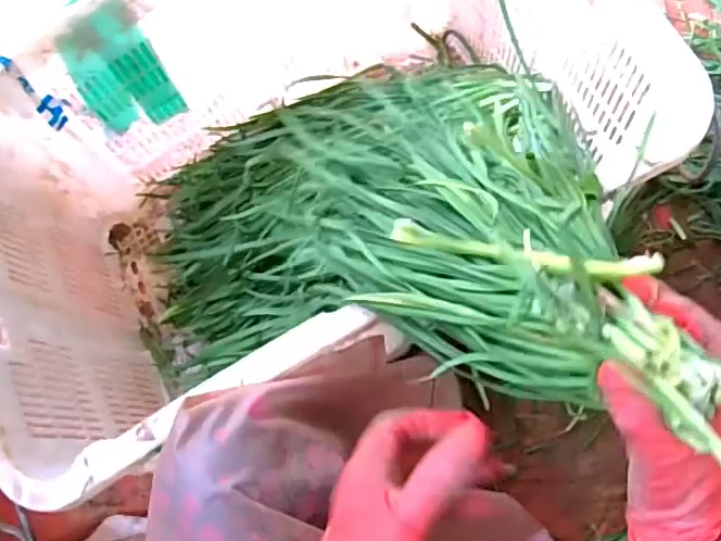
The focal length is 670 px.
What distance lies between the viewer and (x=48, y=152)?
78.5 centimetres

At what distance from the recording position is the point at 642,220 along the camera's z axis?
31.37 inches

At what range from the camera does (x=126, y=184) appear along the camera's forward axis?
897 mm

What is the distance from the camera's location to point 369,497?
311 mm

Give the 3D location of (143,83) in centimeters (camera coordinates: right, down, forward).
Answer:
(-27.3, -23.5, 77.4)

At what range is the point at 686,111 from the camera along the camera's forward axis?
1.570ft

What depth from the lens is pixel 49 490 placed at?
1.541 ft

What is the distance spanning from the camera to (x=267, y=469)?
39.7 centimetres

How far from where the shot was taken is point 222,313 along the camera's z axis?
0.828 metres

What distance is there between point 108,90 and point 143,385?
36.1cm

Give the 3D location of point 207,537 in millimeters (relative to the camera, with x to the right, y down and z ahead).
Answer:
(-101, 158, 383)

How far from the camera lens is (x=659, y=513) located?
11.99 inches

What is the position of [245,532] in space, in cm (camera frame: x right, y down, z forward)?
(-7.5, 15.3, 37.9)
